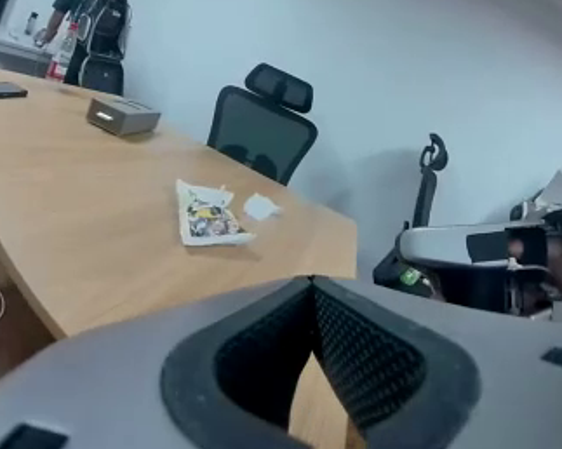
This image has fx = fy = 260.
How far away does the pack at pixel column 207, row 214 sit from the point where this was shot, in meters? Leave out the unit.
0.42
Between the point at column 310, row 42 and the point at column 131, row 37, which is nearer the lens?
point at column 310, row 42
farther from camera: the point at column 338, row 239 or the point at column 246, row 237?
point at column 338, row 239
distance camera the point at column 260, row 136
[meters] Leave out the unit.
1.23
